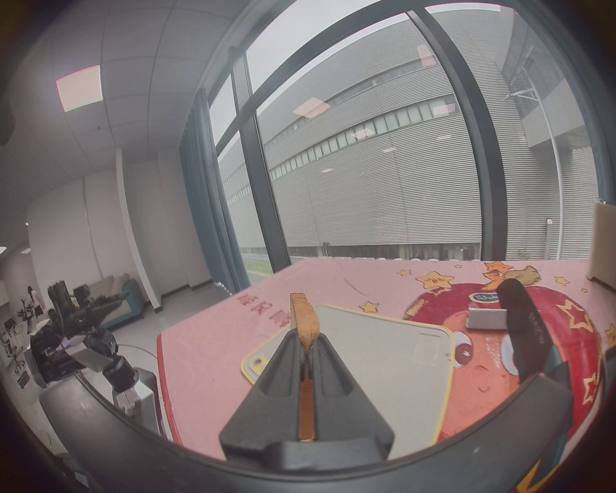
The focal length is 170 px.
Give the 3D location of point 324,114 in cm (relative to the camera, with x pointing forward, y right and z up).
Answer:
(87.1, 10.9, 82.6)

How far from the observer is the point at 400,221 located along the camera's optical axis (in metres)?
0.811

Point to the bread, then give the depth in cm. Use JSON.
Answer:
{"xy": [303, 322], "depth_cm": 8.9}

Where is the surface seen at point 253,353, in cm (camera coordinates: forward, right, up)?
(23.3, -8.6, -17.2)

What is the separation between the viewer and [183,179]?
2627 millimetres

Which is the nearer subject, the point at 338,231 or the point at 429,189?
the point at 429,189

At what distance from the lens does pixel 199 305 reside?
2.140 m

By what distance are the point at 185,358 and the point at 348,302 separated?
34.1 cm

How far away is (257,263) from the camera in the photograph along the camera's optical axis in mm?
2015

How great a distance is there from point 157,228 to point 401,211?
11.932 ft

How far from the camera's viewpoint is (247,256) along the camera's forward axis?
206.7 cm

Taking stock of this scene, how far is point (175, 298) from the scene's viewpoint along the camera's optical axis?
2.537 metres

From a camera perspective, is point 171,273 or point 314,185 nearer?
point 314,185

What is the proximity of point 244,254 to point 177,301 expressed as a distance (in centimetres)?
174.9

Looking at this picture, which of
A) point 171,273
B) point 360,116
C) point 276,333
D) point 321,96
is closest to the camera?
point 276,333

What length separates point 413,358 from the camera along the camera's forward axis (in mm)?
159

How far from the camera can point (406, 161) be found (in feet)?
2.256

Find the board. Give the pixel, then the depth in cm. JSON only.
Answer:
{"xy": [385, 358], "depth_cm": 17.4}

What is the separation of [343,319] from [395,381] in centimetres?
14.0
